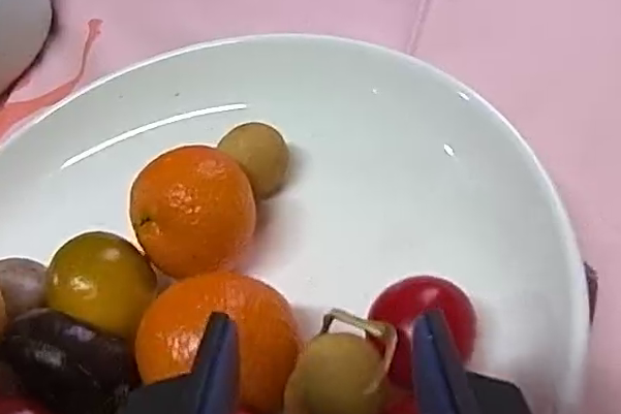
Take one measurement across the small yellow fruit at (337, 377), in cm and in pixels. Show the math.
True size ~ 2.4 cm
Opposite edges: (299, 359), (386, 400)
Apparent size = sqrt((386 - 299)**2 + (400 - 359)**2) = 96 px
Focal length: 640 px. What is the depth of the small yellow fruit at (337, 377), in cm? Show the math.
Depth = focal length * true size / apparent size = 640 * 2.4 / 96 = 16.0 cm
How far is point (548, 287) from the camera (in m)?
0.163
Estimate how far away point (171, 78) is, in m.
0.271
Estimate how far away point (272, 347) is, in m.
0.157
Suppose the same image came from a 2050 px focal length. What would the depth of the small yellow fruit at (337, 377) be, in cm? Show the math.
Depth = focal length * true size / apparent size = 2050 * 2.4 / 96 = 51.2 cm
